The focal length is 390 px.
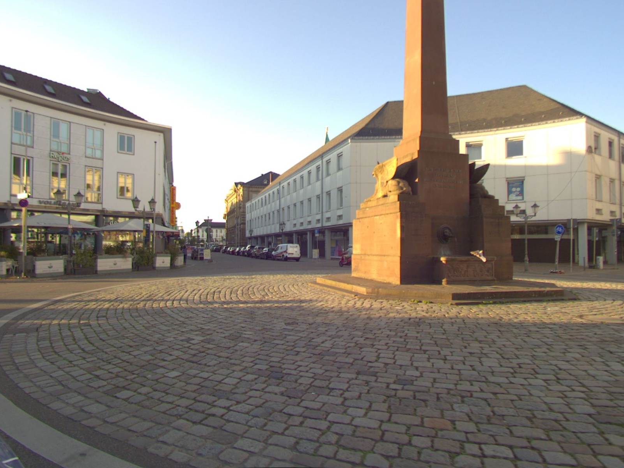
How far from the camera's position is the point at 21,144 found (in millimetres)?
24399

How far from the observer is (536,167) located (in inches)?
1341

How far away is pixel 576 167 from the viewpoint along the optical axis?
32.6m

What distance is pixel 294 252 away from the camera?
40.4 meters

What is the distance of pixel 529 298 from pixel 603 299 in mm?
1948

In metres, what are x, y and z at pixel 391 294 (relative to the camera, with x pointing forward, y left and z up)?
(9.13, -1.82, -1.35)

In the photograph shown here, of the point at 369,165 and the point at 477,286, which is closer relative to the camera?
the point at 477,286

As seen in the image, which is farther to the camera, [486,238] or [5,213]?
[5,213]

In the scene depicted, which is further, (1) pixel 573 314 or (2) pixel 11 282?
(2) pixel 11 282

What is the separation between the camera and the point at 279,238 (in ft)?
246

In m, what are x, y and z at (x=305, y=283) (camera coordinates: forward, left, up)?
(13.13, 0.25, -1.63)

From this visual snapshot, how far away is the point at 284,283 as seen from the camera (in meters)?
13.9

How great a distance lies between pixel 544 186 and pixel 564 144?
3509mm

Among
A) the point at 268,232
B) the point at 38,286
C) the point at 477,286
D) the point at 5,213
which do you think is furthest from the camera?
the point at 268,232

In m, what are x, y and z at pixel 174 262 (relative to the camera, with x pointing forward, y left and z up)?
(25.60, 9.22, -1.86)

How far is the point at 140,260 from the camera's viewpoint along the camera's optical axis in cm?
2250

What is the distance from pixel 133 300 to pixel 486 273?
9400mm

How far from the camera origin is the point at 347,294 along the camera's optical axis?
9801 mm

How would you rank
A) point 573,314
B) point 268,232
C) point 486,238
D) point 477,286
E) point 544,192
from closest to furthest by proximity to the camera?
point 573,314
point 477,286
point 486,238
point 544,192
point 268,232

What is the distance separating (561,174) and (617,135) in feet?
27.8

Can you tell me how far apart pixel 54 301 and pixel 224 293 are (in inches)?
180

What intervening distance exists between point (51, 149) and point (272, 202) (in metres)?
43.3

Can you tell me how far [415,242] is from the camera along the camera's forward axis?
10.3 metres
